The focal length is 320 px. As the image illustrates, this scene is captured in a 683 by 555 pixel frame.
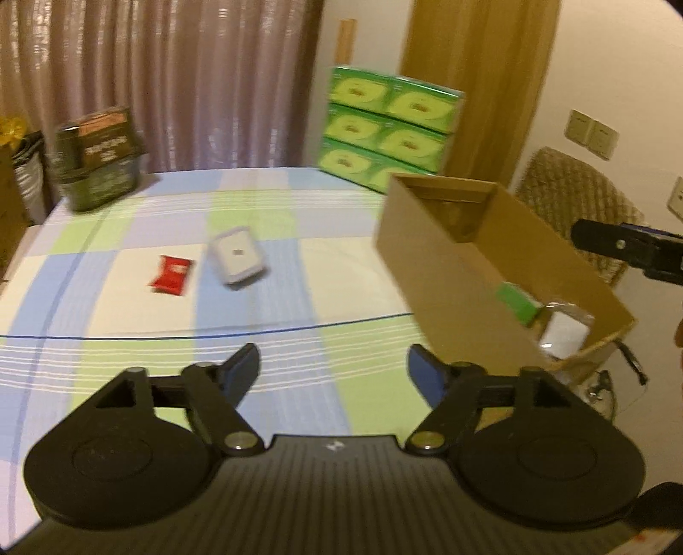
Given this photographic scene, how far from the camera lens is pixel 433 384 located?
0.353ft

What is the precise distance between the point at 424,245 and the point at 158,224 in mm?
422

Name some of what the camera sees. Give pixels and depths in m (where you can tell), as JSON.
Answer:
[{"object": "dark green basket", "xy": [98, 167], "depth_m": 0.433}, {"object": "clear plastic package", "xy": [563, 326]}, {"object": "green packet", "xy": [518, 304]}, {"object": "open cardboard box", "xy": [461, 278], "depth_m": 0.298}, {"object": "red snack packet", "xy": [170, 275], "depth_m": 0.374}]

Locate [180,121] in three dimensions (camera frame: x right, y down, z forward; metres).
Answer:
(-0.722, -0.707, 1.239)

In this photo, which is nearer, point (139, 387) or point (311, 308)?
point (139, 387)

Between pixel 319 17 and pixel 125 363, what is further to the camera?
pixel 319 17

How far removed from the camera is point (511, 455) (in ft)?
0.164

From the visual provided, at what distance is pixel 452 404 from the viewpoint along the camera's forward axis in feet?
0.245

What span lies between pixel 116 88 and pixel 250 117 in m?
0.672

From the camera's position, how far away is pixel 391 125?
1.890 feet

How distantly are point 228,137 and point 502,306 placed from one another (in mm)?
1476

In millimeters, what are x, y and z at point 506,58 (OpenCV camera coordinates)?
(471, -591, 637)

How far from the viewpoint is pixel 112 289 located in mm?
355

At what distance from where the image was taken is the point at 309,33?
3.732 ft

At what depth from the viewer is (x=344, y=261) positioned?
47.3 centimetres

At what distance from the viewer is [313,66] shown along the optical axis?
48.58 inches

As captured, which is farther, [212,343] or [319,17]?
[319,17]

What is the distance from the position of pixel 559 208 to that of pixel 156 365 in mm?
950
